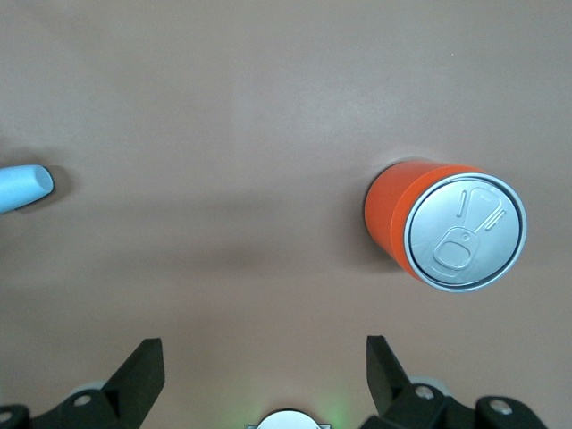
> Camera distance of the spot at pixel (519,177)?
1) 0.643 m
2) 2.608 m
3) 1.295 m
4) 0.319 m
1
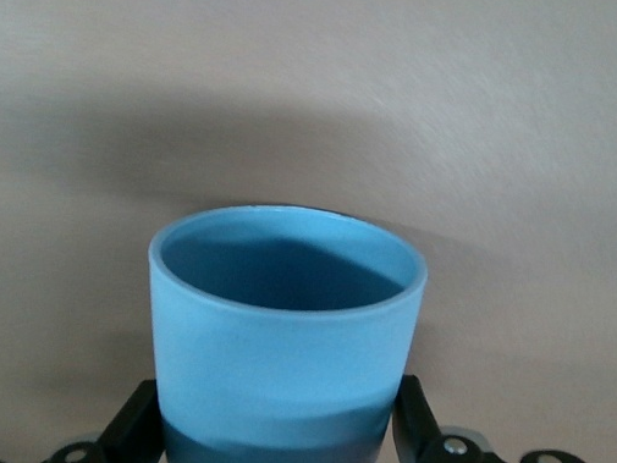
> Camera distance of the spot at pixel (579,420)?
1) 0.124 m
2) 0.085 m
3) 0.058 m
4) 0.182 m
4
